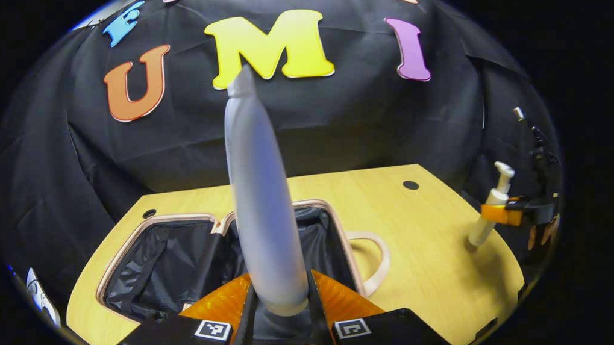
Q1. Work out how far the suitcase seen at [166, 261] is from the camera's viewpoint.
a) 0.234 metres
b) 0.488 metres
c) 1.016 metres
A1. a) 0.234 metres

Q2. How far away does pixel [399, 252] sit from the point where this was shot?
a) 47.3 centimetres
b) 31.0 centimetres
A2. b) 31.0 centimetres

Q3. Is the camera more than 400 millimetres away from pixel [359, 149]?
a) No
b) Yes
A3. b) Yes

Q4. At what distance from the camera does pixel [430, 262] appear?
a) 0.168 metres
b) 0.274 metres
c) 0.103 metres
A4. b) 0.274 metres

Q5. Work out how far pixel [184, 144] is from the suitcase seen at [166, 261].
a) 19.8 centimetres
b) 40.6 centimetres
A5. b) 40.6 centimetres

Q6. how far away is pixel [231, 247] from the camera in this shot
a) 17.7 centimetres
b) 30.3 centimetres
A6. b) 30.3 centimetres

